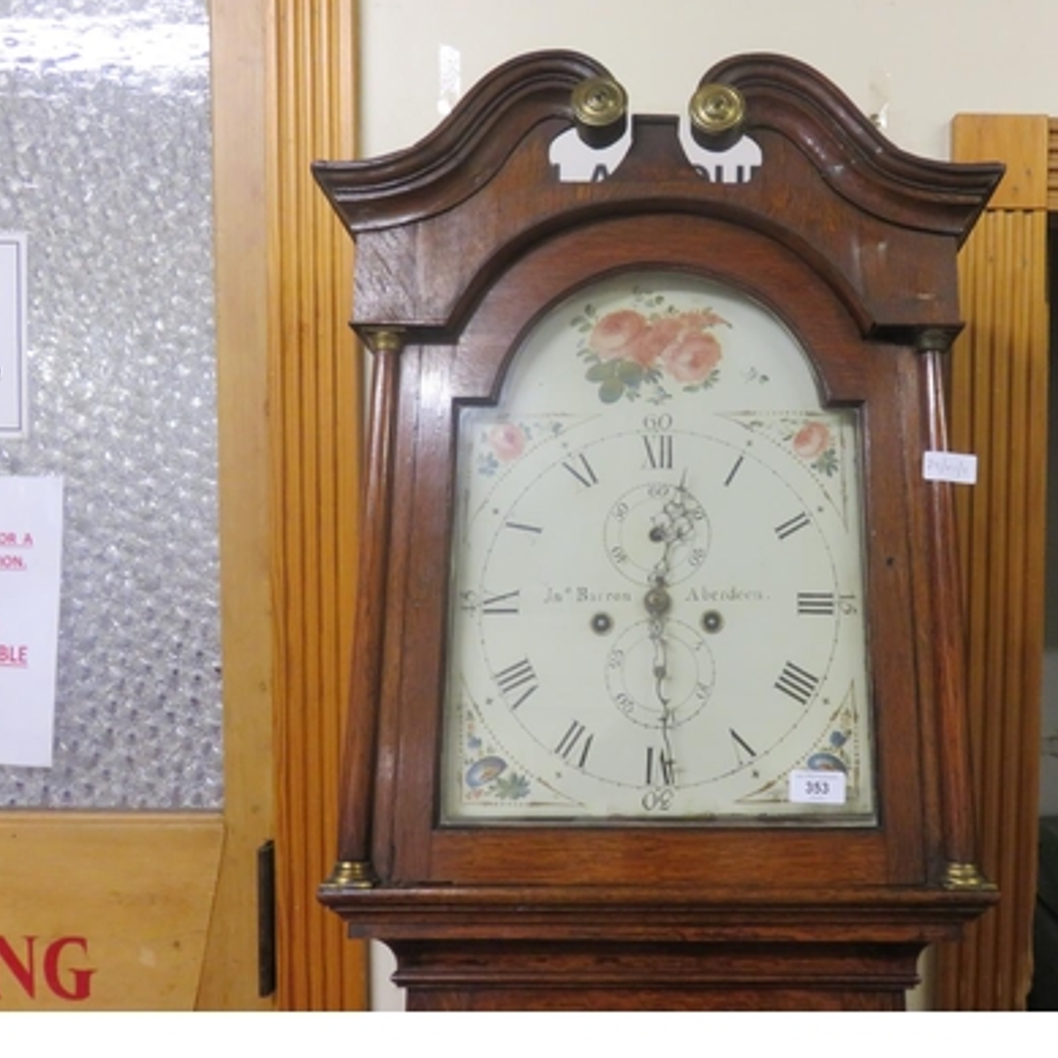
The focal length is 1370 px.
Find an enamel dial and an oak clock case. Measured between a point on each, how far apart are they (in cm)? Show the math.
Enamel dial: pixel (659, 577), depth ≈ 108.3 cm
Oak clock case: pixel (659, 550), depth ≈ 108.5 cm
Difference across the image ≈ 2.1 cm
Depth difference = 108.5 − 108.3 = 0.2 cm
Total distance = √(difference across the image² + depth difference²) = √(2.1² + 0.2²) = 2.1 cm
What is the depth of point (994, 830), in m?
1.35
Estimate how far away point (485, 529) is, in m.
1.08
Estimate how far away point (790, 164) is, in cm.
107.3
